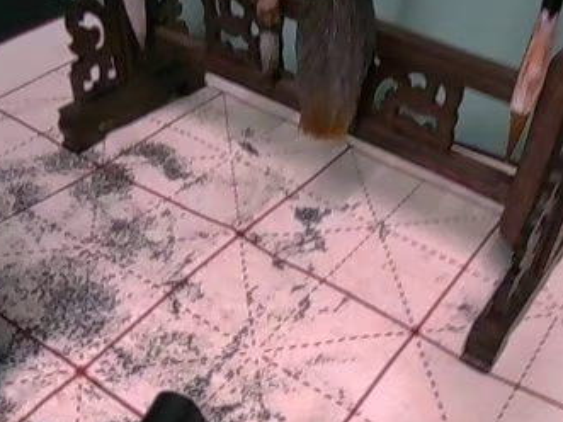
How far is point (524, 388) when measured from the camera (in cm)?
26.6

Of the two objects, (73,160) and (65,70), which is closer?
(73,160)

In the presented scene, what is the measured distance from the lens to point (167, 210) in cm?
35.4

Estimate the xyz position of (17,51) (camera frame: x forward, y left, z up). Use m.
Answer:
(0.477, 0.174, 0.105)

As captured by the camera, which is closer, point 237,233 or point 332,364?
point 332,364

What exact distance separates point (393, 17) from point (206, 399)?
0.827ft

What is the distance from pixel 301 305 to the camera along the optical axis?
0.994ft

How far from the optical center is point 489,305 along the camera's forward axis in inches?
10.78

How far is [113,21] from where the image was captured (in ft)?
1.23

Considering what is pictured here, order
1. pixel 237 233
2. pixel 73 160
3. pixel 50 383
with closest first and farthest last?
pixel 50 383 < pixel 237 233 < pixel 73 160

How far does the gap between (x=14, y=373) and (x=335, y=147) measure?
21.1 centimetres

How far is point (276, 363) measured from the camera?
0.28 meters

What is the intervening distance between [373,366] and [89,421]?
0.11 meters

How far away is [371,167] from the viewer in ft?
1.25

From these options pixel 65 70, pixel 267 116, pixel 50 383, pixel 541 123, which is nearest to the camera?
pixel 541 123

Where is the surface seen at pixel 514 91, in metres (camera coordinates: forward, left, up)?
(0.244, -0.086, 0.044)

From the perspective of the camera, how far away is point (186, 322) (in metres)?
0.30

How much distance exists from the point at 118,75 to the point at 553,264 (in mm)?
259

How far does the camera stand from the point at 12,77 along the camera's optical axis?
0.45 metres

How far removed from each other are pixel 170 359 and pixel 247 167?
0.441ft

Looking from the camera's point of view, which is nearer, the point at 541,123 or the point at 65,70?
the point at 541,123

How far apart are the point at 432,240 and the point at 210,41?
0.15 metres

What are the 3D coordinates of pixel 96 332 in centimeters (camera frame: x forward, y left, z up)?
(29.3, 7.9, -5.3)
